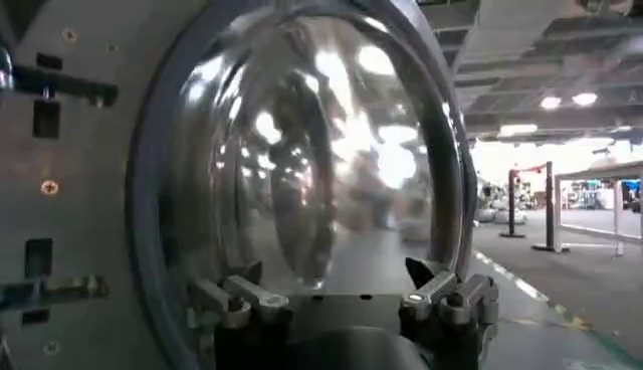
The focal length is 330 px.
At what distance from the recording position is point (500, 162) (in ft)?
16.158

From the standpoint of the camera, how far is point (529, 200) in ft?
15.125
